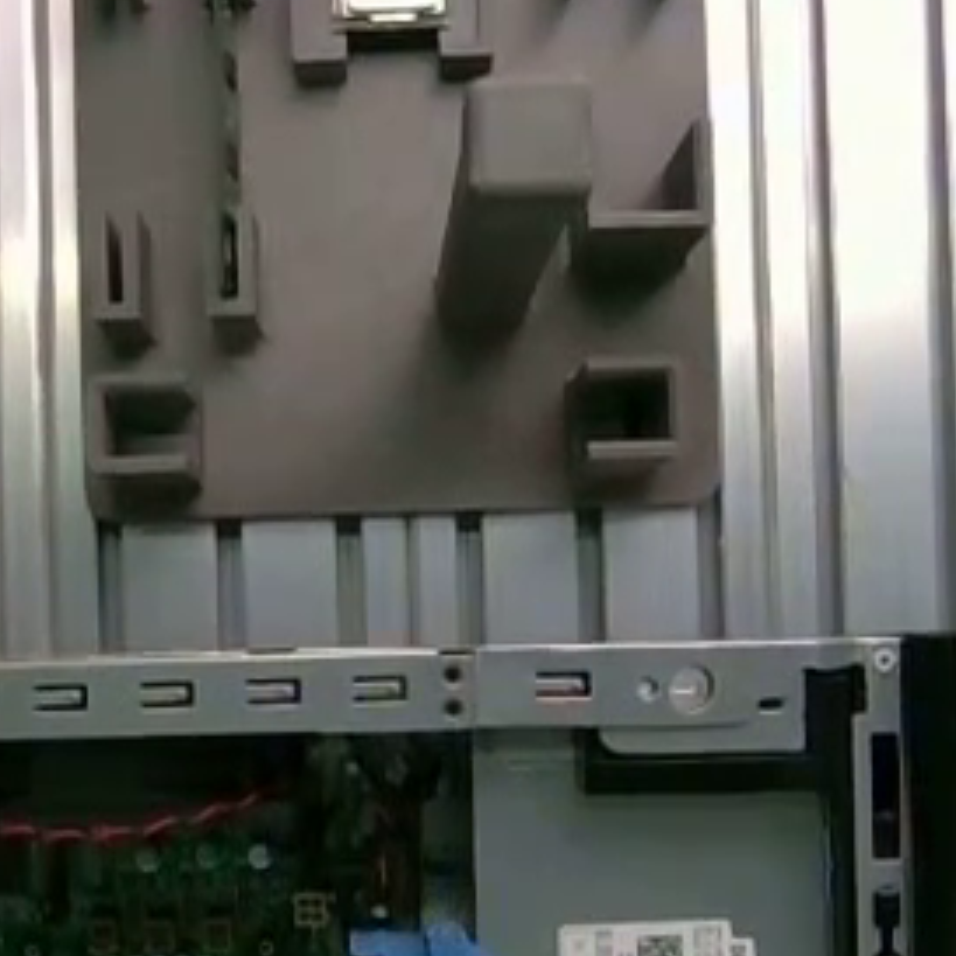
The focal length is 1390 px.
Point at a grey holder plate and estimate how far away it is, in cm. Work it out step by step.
Location: (348, 316)
Edge pixels: (81, 182), (703, 159)
Apparent size = sqrt((703 - 81)^2 + (182 - 159)^2) = 622 px
Physical size: about 19.9 cm
Depth = focal length * physical size / apparent size = 1390 * 19.9 / 622 = 44.5 cm
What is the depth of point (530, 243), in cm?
36.5
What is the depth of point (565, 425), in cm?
45.1
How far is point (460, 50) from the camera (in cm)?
44.0
